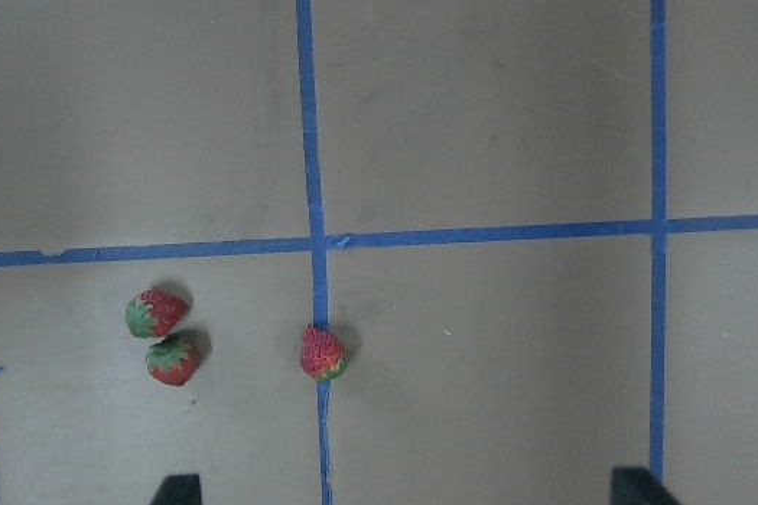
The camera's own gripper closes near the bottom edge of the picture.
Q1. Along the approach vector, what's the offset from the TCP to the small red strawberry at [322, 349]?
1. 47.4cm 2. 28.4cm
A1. 2

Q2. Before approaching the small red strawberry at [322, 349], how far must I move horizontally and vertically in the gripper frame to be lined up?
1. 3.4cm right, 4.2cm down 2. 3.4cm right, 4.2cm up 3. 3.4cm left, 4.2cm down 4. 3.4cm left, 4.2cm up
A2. 3

